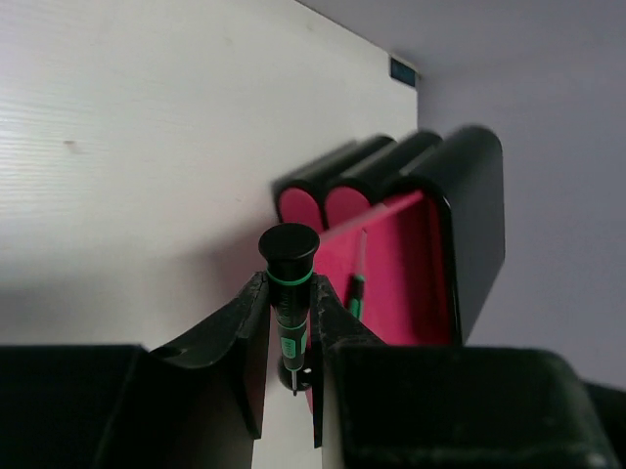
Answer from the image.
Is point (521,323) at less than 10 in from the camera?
No.
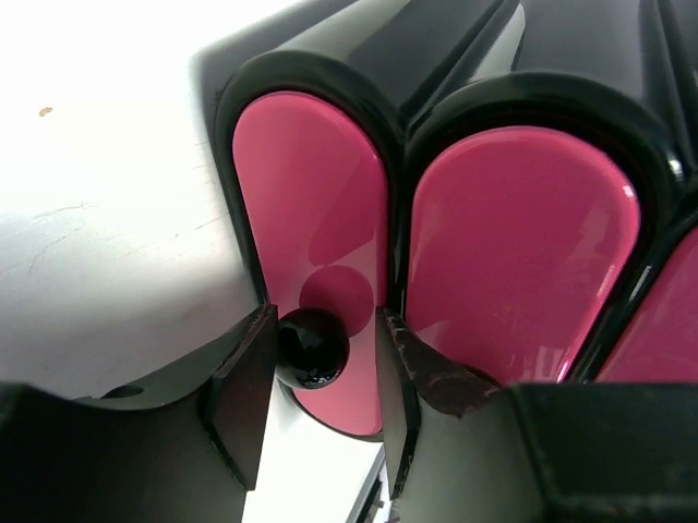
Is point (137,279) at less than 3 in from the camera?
No.
